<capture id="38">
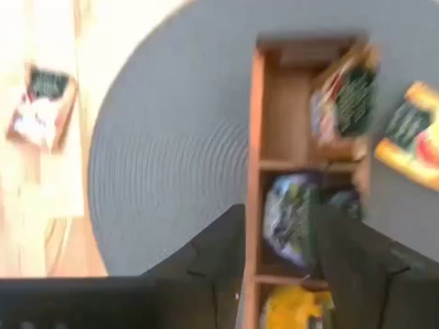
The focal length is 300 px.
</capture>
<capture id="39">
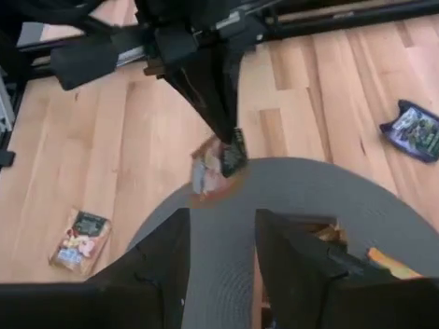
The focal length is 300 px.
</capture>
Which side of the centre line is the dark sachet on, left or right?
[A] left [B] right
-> B
